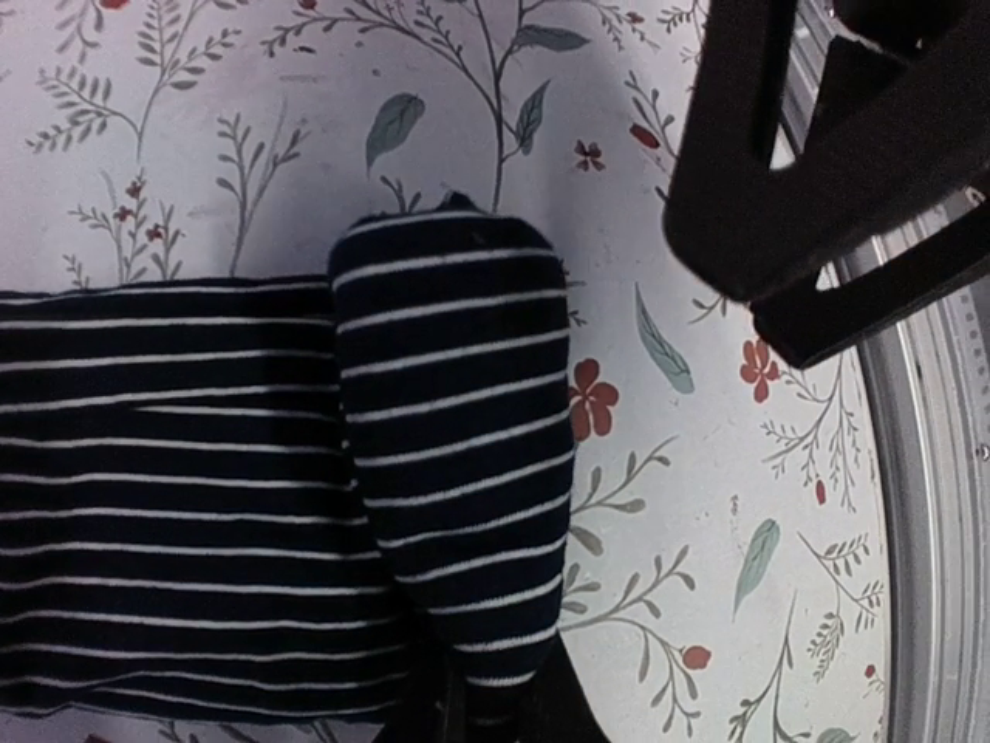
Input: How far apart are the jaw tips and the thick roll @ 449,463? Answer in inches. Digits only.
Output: 1.8
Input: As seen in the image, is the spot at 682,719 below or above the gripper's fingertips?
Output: below
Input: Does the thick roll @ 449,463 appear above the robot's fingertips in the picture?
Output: yes
